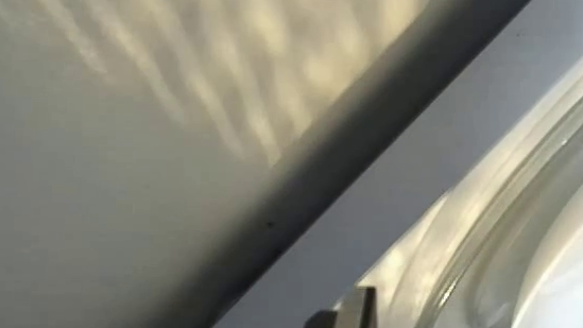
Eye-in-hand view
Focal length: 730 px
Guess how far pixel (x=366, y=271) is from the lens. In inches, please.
It's 9.0 inches away.

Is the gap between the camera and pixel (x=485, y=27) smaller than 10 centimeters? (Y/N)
N

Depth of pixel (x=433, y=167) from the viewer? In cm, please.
22.7 centimeters.

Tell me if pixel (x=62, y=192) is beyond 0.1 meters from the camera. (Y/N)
Y

